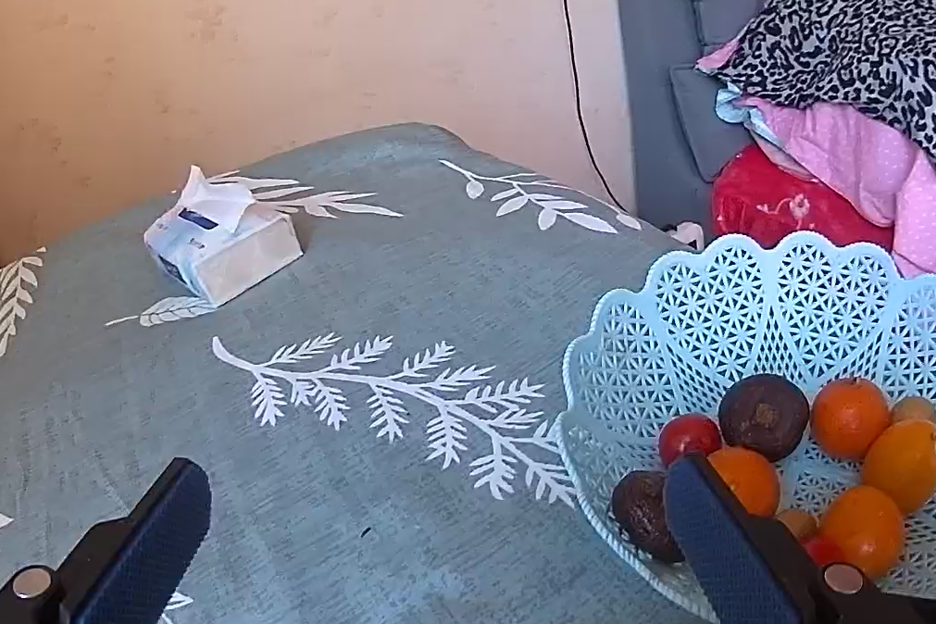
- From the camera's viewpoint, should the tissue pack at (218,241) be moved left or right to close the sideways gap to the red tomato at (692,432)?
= right
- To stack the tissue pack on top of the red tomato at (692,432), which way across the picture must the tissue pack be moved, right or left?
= right
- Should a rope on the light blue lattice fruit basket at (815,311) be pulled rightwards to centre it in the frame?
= no
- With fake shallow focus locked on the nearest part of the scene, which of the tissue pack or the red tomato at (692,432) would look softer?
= the tissue pack
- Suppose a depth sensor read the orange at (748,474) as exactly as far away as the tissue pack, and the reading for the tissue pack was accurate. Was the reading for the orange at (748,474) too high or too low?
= too high
